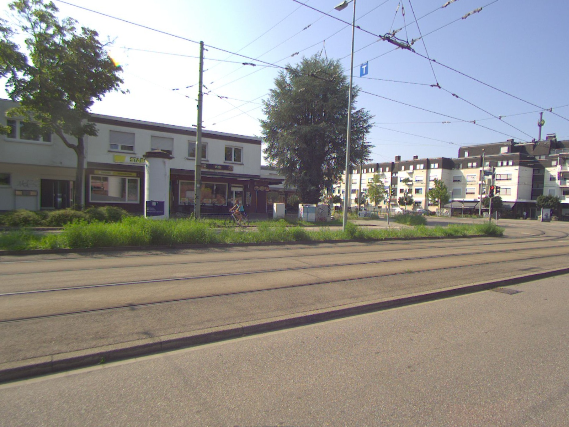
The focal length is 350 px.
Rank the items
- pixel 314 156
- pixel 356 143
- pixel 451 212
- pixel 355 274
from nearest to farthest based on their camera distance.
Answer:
pixel 355 274 → pixel 356 143 → pixel 314 156 → pixel 451 212

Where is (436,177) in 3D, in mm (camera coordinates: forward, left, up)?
(70321, -30244, 6848)

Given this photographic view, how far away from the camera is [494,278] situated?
7.94 meters

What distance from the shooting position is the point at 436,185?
70.6 meters

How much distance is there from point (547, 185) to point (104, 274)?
8475 cm

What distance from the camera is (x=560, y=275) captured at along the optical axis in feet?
29.0

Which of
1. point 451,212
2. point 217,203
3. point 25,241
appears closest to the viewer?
point 25,241

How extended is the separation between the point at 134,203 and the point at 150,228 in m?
19.7

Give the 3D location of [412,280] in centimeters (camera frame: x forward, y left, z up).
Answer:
(717, -260, -131)

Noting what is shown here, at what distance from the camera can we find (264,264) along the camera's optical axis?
816cm

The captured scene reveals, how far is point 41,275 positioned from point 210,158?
23.9m

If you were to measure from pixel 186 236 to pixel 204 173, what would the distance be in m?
21.1

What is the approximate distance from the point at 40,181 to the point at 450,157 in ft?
260

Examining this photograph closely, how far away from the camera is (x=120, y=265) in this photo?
7.29 m

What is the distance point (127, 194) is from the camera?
92.4 feet

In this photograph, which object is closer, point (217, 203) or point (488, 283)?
point (488, 283)

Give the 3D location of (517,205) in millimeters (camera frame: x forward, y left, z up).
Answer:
(71455, -47086, 1466)

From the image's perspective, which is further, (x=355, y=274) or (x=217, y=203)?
(x=217, y=203)

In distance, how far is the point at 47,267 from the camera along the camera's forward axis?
7.16 m

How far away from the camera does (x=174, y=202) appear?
2990 cm

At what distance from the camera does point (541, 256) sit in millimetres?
11433

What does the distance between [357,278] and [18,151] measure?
24.3 m

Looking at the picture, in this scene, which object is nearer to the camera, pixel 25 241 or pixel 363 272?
pixel 363 272
